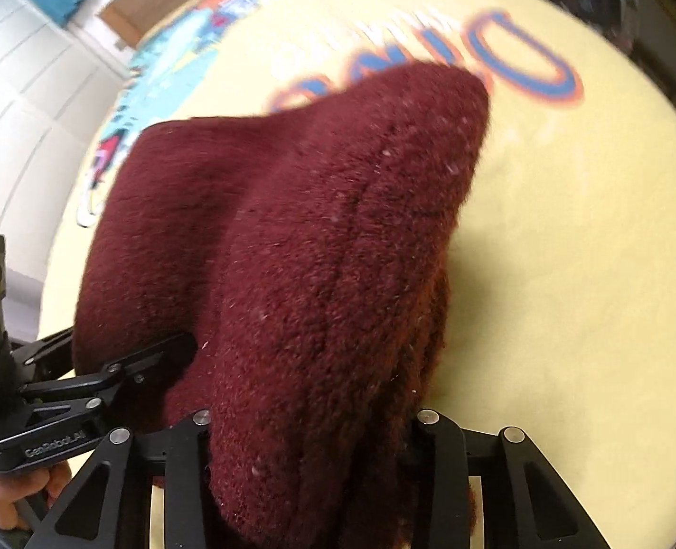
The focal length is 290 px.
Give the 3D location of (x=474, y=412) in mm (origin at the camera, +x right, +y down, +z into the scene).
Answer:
(81, 79, 144)

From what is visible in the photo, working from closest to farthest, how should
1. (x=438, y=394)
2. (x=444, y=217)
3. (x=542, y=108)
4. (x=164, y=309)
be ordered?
1. (x=444, y=217)
2. (x=164, y=309)
3. (x=438, y=394)
4. (x=542, y=108)

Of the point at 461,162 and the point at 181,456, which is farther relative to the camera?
the point at 461,162

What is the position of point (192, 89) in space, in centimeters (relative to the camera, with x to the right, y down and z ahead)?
(-27.4, -36.3, 43.4)

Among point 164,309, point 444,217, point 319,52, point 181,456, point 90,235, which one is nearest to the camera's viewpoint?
point 181,456

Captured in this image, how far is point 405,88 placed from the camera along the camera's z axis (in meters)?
0.092

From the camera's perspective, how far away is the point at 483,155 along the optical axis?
186mm

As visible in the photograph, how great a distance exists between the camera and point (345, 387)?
0.069m

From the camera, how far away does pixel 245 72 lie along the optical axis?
1.200 ft

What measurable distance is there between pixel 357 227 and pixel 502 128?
19.5cm

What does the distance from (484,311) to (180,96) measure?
2.050ft

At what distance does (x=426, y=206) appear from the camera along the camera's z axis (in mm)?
78

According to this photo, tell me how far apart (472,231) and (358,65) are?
230mm

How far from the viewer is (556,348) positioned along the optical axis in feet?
0.448

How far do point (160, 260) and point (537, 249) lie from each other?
21.9cm

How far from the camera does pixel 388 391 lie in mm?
75

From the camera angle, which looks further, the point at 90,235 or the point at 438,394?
the point at 90,235

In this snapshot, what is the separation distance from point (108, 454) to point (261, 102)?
0.367 metres

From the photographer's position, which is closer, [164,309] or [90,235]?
[164,309]

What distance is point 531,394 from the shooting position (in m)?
0.135

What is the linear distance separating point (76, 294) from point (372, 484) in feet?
1.844

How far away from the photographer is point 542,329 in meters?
0.143

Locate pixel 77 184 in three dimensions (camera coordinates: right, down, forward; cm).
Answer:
(-82.0, -30.1, 62.4)
